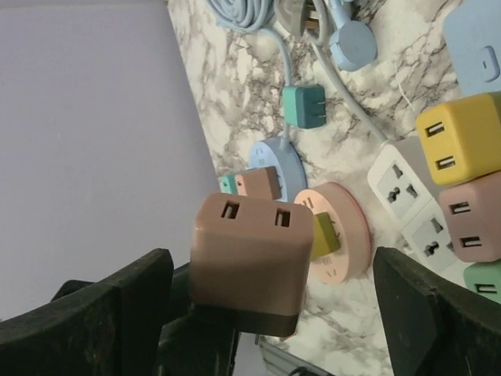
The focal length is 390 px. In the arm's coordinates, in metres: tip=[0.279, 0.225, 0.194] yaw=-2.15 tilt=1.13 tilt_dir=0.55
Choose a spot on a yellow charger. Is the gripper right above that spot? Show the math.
Yellow charger: pixel (466, 128)
Where the gripper would land: (273, 255)
Gap right in the picture ≈ -0.012 m (as if seen from straight overhead; perspective puts the point's pixel right of the landing spot)
Gap up in the picture ≈ 0.031 m
Picture right, in the arm's axes = (cos(yaw), sin(yaw)) = (cos(-2.15), sin(-2.15)) = (-0.547, -0.837)
Picture up, in the arm's axes = (-sin(yaw), cos(yaw)) = (0.837, -0.547)
Move = gap right × picture right + gap up × picture up = -0.012 × (-0.547, -0.837) + 0.031 × (0.837, -0.547) = (0.033, -0.007) m
Target = tip + move = (0.279, 0.225) + (0.033, -0.007) = (0.312, 0.218) m
Length of the move = √(0.033² + (-0.007)²) = 0.034 m
Lined up (within 0.02 m)? 0.034 ≥ 0.02, so no
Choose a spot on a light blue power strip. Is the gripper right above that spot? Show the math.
Light blue power strip: pixel (496, 27)
Where the gripper would land: (273, 255)
Gap right in the picture ≈ -0.034 m (as if seen from straight overhead; perspective puts the point's pixel right of the landing spot)
Gap up in the picture ≈ 0.074 m
Picture right, in the arm's axes = (cos(yaw), sin(yaw)) = (cos(-2.15), sin(-2.15)) = (-0.547, -0.837)
Picture up, in the arm's axes = (-sin(yaw), cos(yaw)) = (0.837, -0.547)
Move = gap right × picture right + gap up × picture up = -0.034 × (-0.547, -0.837) + 0.074 × (0.837, -0.547) = (0.081, -0.012) m
Target = tip + move = (0.279, 0.225) + (0.081, -0.012) = (0.360, 0.213) m
Length of the move = √(0.081² + (-0.012)²) = 0.082 m
Lined up (within 0.02 m)? 0.082 ≥ 0.02, so no
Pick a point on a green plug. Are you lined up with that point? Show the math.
Green plug: pixel (303, 98)
Where the gripper would land: (273, 255)
Gap right in the picture ≈ -0.229 m (as if seen from straight overhead; perspective puts the point's pixel right of the landing spot)
Gap up in the picture ≈ 0.001 m
Picture right, in the arm's axes = (cos(yaw), sin(yaw)) = (cos(-2.15), sin(-2.15)) = (-0.547, -0.837)
Picture up, in the arm's axes = (-sin(yaw), cos(yaw)) = (0.837, -0.547)
Move = gap right × picture right + gap up × picture up = -0.229 × (-0.547, -0.837) + 0.001 × (0.837, -0.547) = (0.126, 0.191) m
Target = tip + move = (0.279, 0.225) + (0.126, 0.191) = (0.405, 0.416) m
Length of the move = √(0.126² + 0.191²) = 0.229 m
Lined up (within 0.02 m)? 0.229 ≥ 0.02, so no
